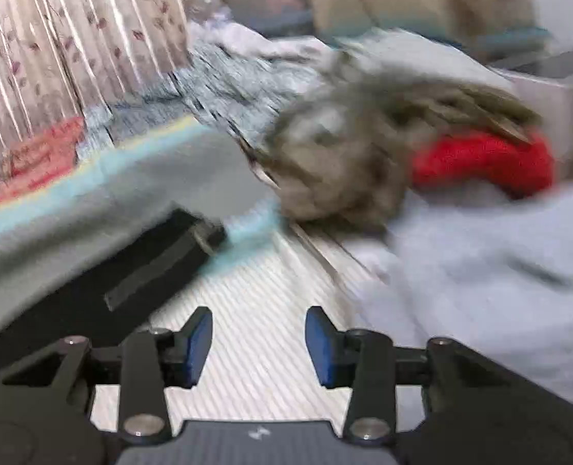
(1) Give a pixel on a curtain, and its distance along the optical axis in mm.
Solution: 8,24, 847 mm
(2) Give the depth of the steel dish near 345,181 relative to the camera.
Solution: can't see any steel dish
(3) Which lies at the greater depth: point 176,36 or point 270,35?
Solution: point 176,36
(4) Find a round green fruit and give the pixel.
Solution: not in this picture
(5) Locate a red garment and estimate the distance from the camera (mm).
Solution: 480,162, 310 mm
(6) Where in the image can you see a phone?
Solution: no phone visible
